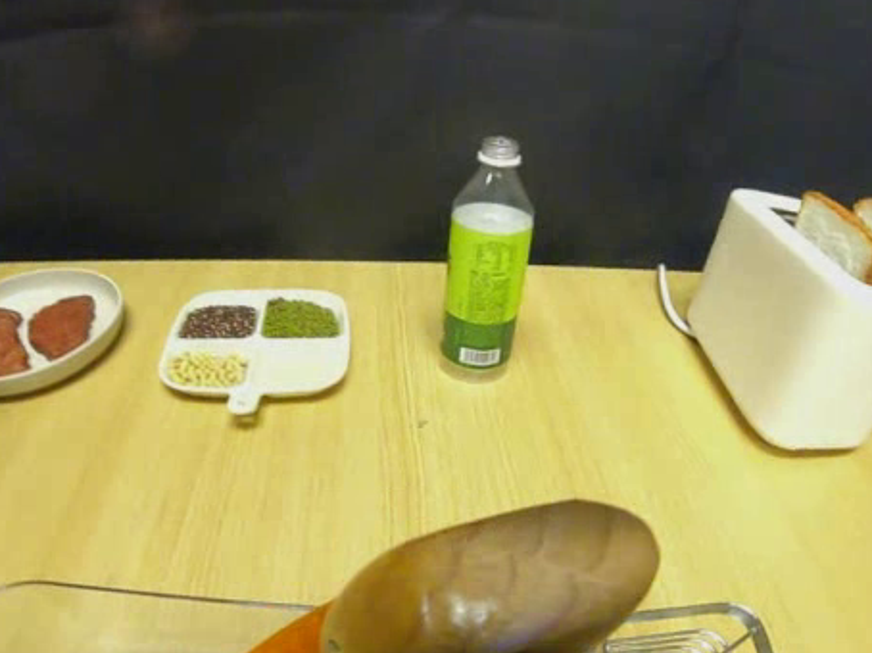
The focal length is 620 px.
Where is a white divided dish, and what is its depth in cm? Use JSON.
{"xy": [292, 365], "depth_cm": 51.2}
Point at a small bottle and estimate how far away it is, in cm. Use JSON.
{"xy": [490, 208], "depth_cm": 44.3}
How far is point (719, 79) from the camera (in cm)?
58.7
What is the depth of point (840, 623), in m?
0.270
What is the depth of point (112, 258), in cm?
72.9
